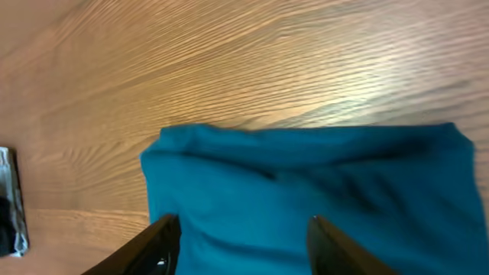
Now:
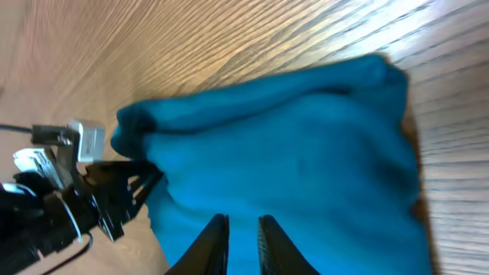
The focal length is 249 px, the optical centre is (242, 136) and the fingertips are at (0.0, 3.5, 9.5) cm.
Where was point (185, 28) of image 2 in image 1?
[278, 71]
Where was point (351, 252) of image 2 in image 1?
out of view
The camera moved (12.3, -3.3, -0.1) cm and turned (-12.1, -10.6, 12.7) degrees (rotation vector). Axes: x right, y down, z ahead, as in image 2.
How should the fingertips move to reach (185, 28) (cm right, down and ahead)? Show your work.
Same point in image 1: (278, 71)
Lens distortion: small
Corrected for the turn = (278, 71) rotated by (12.1, 10.6, -12.7) degrees = (308, -6)
Disparity in x = 308 − 185 = 123 px
Pixels from centre = 308 − 242 = 66 px
Depth = (focal length × move right − pixels from centre × move ahead) / disparity = (249 × 12.3 − 66 × (-0.1)) / 123 = (3062.7 − (-6.6)) / 123 = 3069.3 / 123 = 25.0 cm
Right of the camera = (x − centre x) × depth / focal length = (185 − 242) × 25.0 / 249 = -5.7 cm
Down from the camera = (y − centre y) × depth / focal length = (28 − 136) × 25.0 / 249 = -10.8 cm
Offset = (right, down, depth) − fingertips = (-5.7, -10.8, 25.0) − (0.0, 3.5, 9.5) = (-5.7, -14.3, 15.5) cm
Between the fingers? no
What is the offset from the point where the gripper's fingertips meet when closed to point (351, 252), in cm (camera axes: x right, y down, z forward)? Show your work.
Same point in image 1: out of view, so can't triangulate
Depth ≈ 19.2 cm
Right of the camera ≈ 8.5 cm
Down from the camera ≈ 9.1 cm
Offset = (right, down, depth) − fingertips = (8.5, 9.1, 19.2) − (0.0, 3.5, 9.5) = (8.5, 5.6, 9.7) cm
Between the fingers? no
